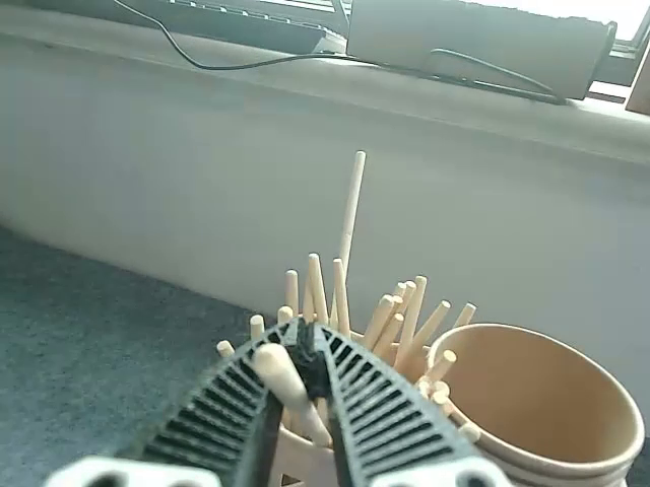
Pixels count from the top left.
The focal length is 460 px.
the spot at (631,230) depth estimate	357 millimeters
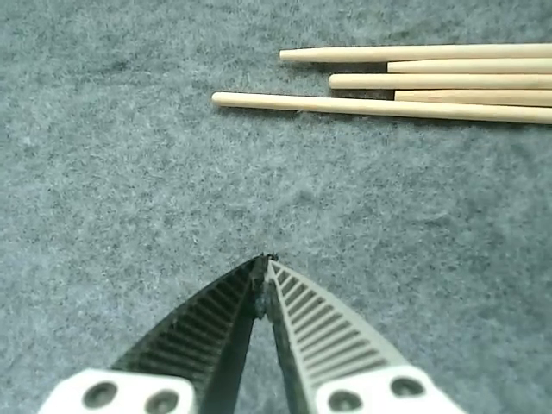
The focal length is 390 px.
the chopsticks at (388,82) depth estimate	149 millimeters
